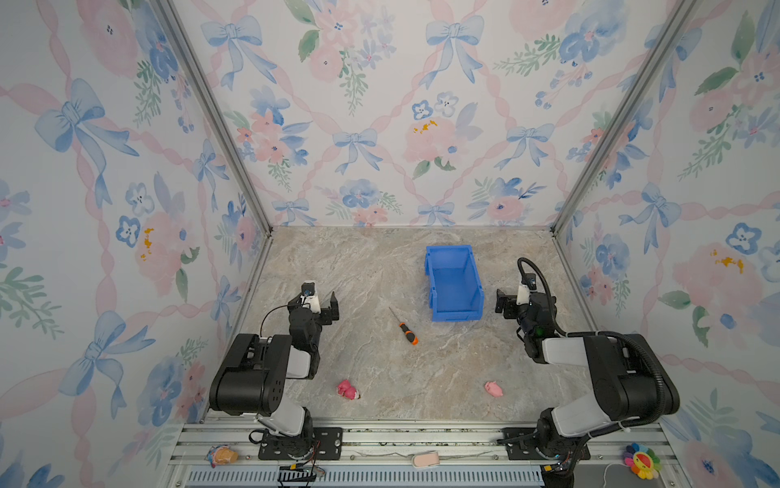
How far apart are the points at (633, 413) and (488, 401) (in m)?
0.414
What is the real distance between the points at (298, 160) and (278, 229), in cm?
32.9
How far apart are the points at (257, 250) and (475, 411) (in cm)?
96.4
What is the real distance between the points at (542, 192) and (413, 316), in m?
0.670
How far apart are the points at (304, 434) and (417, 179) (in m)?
0.842
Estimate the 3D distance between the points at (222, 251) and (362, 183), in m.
0.519
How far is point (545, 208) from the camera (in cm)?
118.5
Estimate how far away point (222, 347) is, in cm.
96.4
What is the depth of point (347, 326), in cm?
96.0
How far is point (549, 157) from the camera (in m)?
1.018
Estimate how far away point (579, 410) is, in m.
0.578
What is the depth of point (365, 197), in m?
1.152
